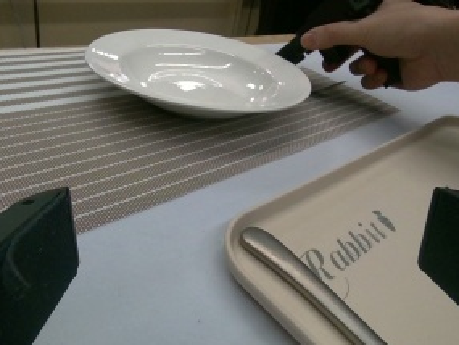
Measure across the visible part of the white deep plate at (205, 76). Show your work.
True span ≈ 20.0 cm
Edges: (86, 56), (307, 93)
Span in pixels = √((307 - 86)² + (93 - 56)²) = 224 px
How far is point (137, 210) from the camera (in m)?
0.210
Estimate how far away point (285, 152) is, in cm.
29.6
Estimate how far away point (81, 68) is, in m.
0.373
